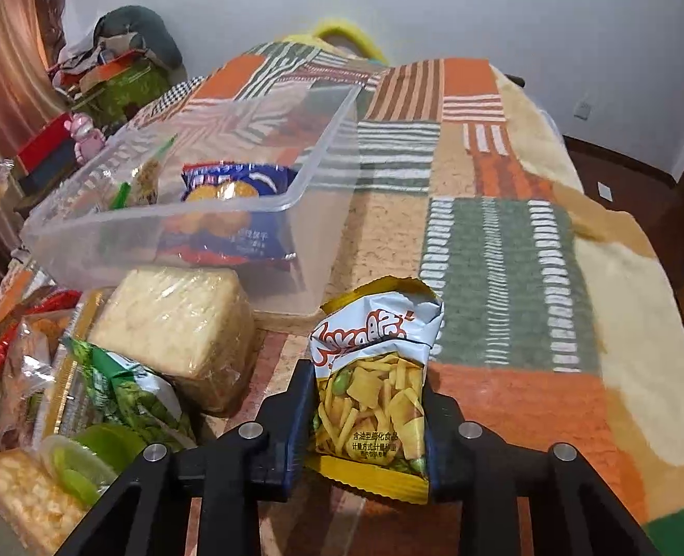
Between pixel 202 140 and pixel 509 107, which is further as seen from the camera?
pixel 509 107

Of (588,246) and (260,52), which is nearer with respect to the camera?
(588,246)

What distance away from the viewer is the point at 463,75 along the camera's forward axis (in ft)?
1.616

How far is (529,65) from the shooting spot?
1.082 meters

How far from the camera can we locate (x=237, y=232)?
0.405 feet

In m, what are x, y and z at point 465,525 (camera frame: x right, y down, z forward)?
(0.024, 0.050, 0.047)

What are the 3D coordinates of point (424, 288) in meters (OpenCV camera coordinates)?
(0.026, 0.003, 0.100)

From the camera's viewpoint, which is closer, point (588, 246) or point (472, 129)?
point (588, 246)

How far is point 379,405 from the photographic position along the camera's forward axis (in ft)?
0.278

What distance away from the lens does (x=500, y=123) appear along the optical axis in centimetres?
40.0

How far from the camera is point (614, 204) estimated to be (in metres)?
1.053

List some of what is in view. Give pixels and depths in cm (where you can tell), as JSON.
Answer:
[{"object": "wrapped cracker block", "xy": [178, 327], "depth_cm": 12.2}, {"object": "green-tipped packet", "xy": [145, 177], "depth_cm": 22.5}, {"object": "blue snack bag", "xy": [236, 193]}, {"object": "green bag", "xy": [126, 395], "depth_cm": 8.6}, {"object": "bin", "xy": [178, 240], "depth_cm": 13.3}, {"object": "patchwork blanket", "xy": [496, 271], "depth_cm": 16.4}]

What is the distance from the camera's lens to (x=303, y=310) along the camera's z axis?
16.1 centimetres

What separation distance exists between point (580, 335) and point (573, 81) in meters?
1.701

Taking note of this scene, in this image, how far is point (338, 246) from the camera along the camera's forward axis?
19.6 centimetres

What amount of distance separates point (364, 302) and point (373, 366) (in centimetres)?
2.3

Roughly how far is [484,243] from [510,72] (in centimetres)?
154.2

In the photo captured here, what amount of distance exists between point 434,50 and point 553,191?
140.2 cm
